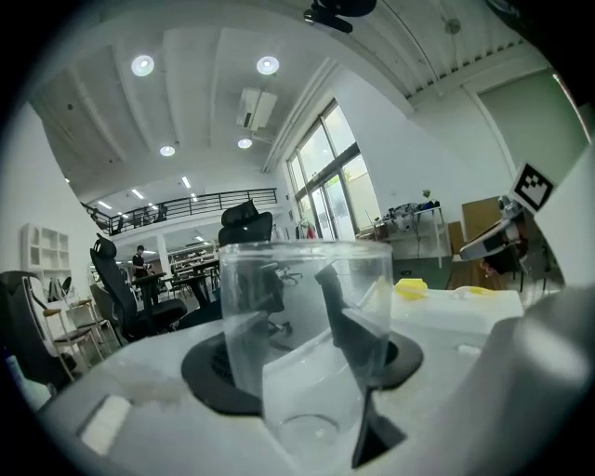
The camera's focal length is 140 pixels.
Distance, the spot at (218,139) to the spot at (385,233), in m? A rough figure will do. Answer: 6.50 metres.
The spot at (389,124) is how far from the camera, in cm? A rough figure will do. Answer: 181 centimetres.
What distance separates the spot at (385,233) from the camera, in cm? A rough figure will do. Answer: 234 centimetres.
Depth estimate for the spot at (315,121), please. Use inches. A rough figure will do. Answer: 140 inches.
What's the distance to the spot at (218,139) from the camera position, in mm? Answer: 4304 millimetres.
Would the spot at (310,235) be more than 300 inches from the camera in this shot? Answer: Nope.
